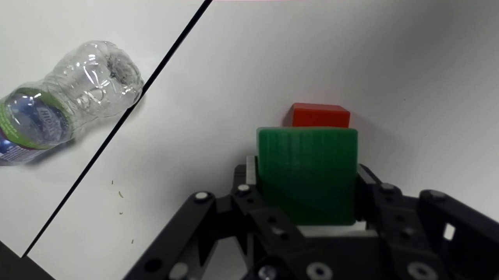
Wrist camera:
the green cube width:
51 millimetres
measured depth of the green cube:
139 millimetres
